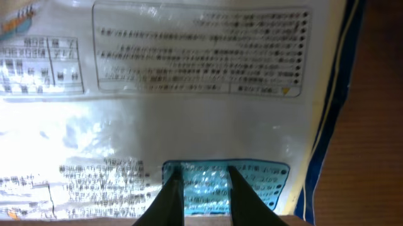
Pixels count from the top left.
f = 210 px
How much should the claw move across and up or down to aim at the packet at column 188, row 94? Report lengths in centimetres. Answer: 0.6cm to the left, 3.5cm up
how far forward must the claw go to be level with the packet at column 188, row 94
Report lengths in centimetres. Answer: 3.0cm
